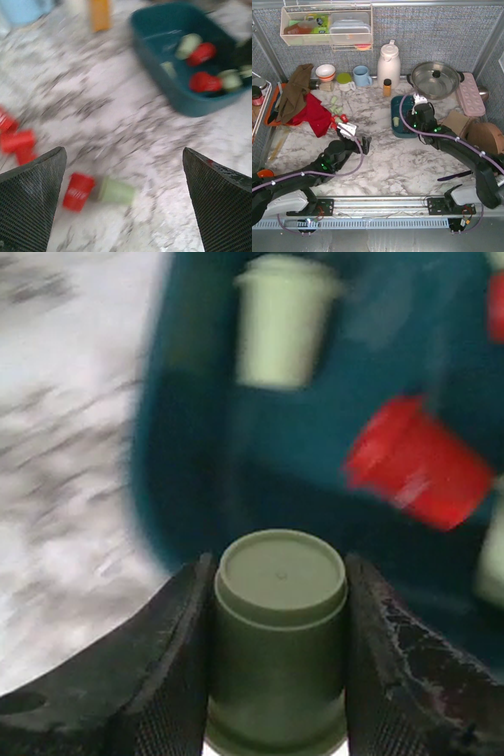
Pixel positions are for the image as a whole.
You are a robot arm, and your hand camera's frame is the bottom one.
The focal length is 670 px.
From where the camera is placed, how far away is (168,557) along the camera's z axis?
0.209 metres

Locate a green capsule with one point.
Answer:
[281, 639]

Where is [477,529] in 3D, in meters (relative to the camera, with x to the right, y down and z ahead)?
(0.083, 0.009, 0.242)

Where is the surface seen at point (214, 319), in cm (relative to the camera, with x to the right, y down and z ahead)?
(-1.3, -6.6, 24.0)

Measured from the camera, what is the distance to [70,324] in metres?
0.296

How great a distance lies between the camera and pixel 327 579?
12.1cm

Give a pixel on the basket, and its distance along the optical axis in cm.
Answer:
(168, 478), 22.8 cm

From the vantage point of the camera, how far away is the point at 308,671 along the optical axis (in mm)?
117

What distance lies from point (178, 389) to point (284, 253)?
0.268 ft

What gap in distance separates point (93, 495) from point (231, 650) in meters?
0.185

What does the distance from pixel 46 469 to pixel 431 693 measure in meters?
0.249

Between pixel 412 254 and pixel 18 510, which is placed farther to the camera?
pixel 18 510

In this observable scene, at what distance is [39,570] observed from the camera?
0.295 m

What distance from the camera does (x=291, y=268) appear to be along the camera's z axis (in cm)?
23.2

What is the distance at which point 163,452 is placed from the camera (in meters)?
0.224

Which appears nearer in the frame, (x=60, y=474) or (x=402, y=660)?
(x=402, y=660)

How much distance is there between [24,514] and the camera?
298mm

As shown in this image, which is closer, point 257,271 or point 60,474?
point 257,271

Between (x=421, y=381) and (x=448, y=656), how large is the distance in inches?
7.03
